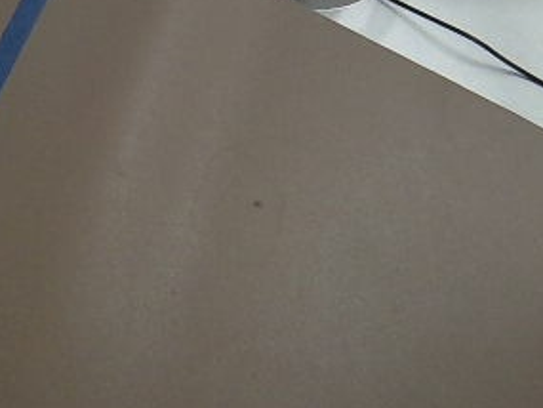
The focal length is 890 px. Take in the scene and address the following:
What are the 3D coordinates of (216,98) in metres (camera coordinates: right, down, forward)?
(-0.024, -0.046, 0.386)

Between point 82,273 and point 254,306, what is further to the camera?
point 254,306

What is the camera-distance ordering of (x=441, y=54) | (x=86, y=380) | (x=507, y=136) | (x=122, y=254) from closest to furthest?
1. (x=86, y=380)
2. (x=122, y=254)
3. (x=507, y=136)
4. (x=441, y=54)

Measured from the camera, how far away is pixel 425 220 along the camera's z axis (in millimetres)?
412

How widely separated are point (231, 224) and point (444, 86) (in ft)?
0.499

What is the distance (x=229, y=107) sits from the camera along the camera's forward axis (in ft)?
1.270

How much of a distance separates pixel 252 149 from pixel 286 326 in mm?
77

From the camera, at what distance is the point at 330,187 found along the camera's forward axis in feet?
1.297

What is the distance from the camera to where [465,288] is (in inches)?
15.97

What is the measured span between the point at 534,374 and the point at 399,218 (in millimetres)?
84

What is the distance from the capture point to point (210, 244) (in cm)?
35.5

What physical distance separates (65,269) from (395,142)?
0.575 ft

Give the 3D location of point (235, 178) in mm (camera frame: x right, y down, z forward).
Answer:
(-15, -11, 374)

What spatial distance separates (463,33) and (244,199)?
33.6 centimetres

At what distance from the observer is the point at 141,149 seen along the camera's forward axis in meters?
0.358

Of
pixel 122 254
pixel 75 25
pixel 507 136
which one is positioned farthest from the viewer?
pixel 507 136

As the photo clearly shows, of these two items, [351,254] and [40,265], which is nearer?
[40,265]

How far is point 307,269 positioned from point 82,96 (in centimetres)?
11.6

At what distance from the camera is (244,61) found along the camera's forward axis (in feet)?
1.318

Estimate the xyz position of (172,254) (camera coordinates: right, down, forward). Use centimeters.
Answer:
(-3.8, 2.0, 34.5)

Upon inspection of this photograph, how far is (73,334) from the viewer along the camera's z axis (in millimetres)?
314

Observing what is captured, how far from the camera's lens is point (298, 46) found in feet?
1.381

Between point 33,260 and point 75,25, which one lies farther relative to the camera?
point 75,25
